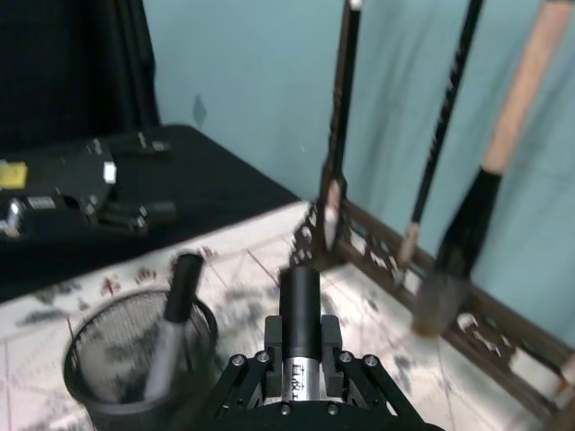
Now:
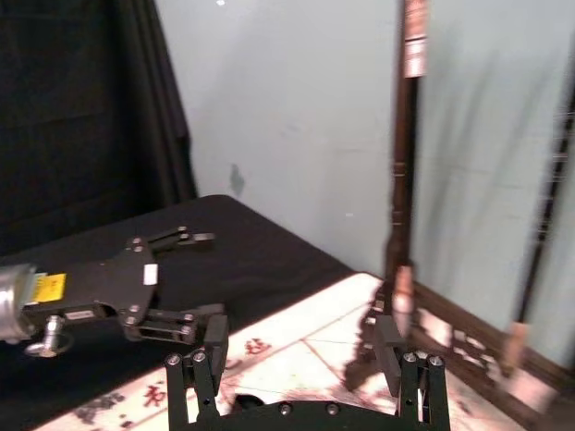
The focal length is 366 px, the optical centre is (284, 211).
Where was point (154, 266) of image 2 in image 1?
[113, 166]
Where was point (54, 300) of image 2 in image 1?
[16, 188]
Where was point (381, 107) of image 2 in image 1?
[337, 45]
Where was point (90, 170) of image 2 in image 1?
[46, 85]
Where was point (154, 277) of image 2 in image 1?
[113, 176]
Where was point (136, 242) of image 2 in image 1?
[96, 143]
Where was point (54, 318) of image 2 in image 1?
[16, 201]
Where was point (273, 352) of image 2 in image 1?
[219, 259]
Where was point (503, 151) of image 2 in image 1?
[432, 93]
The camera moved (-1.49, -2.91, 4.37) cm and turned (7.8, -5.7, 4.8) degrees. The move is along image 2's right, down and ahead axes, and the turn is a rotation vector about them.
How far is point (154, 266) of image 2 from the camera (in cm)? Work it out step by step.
Same point in image 1: (113, 166)
Lens distortion: small
Corrected for the turn = (113, 166) rotated by (-7.8, 5.7, -4.8) degrees = (155, 229)
Parallax in y = 229 - 266 = -37 px
Pixels from centre = 229 - 211 = 18 px
Depth = (focal length * move down - pixels from centre * move ahead) / parallax = (366 * (-2.91) - 18 * 4.37) / (-37) = (-1065.06 - 78.66) / (-37) = -1143.72 / (-37) = 30.9 cm
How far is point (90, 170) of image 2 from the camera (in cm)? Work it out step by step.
Same point in image 1: (46, 85)
Lens distortion: small
Corrected for the turn = (46, 85) rotated by (-7.8, 5.7, -4.8) degrees = (95, 161)
Parallax in y = 161 - 170 = -9 px, too small to triangulate
Estimated depth ~ 83.7 cm
